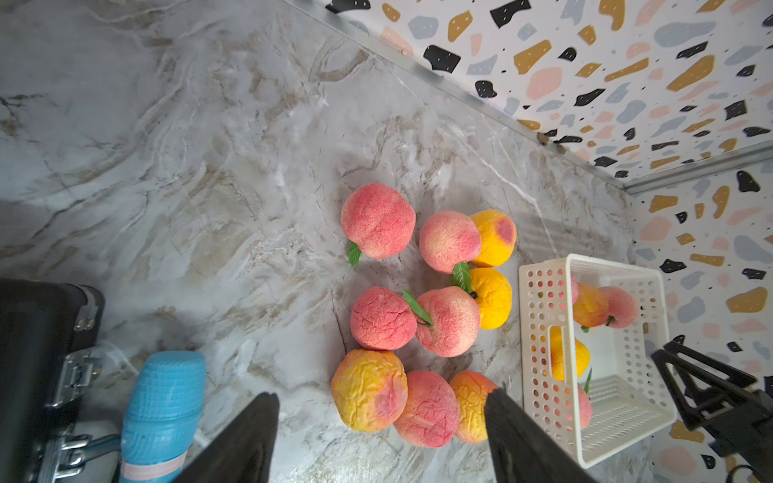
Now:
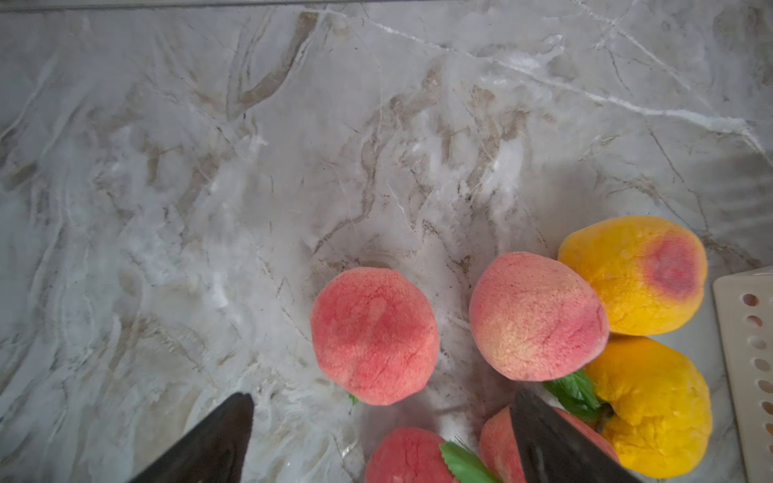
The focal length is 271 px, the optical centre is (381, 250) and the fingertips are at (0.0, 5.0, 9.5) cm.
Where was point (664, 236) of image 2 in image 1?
[503, 217]
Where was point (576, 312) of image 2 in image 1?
[471, 229]
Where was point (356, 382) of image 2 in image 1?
[369, 240]
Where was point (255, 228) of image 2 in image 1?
[311, 148]
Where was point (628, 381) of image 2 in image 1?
[484, 277]
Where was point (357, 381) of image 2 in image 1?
[370, 239]
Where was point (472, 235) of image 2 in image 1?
[423, 202]
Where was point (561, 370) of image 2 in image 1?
[462, 253]
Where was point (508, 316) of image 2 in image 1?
[444, 227]
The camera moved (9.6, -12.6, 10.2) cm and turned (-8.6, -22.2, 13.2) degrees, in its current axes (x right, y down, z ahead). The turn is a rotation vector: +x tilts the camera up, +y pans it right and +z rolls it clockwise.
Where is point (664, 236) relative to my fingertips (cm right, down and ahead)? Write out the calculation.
Same point in image 1: (503, 217)
Lens distortion: small
Corrected for the turn = (503, 217) rotated by (8.6, 22.2, -13.2) degrees = (653, 104)
Disparity in y = 104 − 236 = -132 px
Pixels from centre = 104 − 250 = -146 px
Depth = (focal length × move down − pixels from centre × move ahead) / disparity = (271 × (-12.6) − (-146) × 10.2) / (-132) = (-3414.6 − (-1489.2)) / (-132) = -1925.4 / (-132) = 14.6 cm
Right of the camera = (x − centre x) × depth / focal length = (664 − 381) × 14.6 / 271 = 15.2 cm
Down from the camera = (y − centre y) × depth / focal length = (236 − 250) × 14.6 / 271 = -0.8 cm
Offset = (right, down, depth) − fingertips = (15.2, -0.8, 14.6) − (0.0, 5.0, 9.5) = (15.2, -5.8, 5.1) cm
Would the fingertips close on that exact spot? no
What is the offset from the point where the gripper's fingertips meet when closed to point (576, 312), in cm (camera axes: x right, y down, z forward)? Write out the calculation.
Same point in image 1: (471, 229)
Lens distortion: small
Corrected for the turn = (471, 229) rotated by (8.6, 22.2, -13.2) degrees = (602, 136)
Disparity in y = 136 − 312 = -176 px
Pixels from centre = 136 − 250 = -114 px
Depth = (focal length × move down − pixels from centre × move ahead) / disparity = (271 × (-12.6) − (-114) × 10.2) / (-176) = (-3414.6 − (-1162.8)) / (-176) = -2251.8 / (-176) = 12.8 cm
Right of the camera ≈ 9.2 cm
Down from the camera ≈ 2.7 cm
Offset = (right, down, depth) − fingertips = (9.2, 2.7, 12.8) − (0.0, 5.0, 9.5) = (9.2, -2.3, 3.3) cm
Would the fingertips close on that exact spot? no
